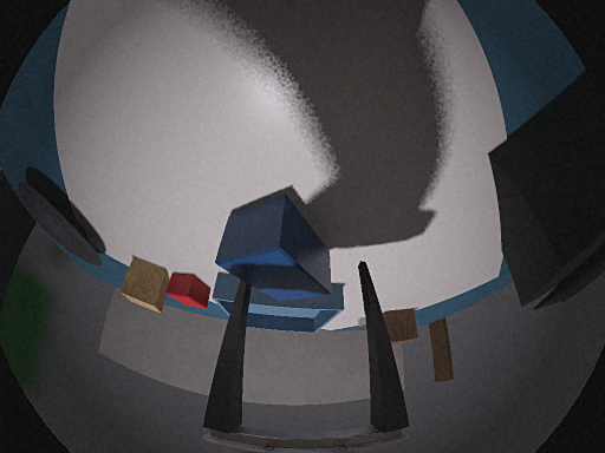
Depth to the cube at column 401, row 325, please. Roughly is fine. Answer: The depth of the cube at column 401, row 325 is 11 inches.
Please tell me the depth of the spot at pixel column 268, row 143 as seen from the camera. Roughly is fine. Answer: In this image, the depth of the spot at pixel column 268, row 143 is roughly 3 inches.
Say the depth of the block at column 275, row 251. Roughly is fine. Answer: The estimated depth of the block at column 275, row 251 from the camera is 3 inches.
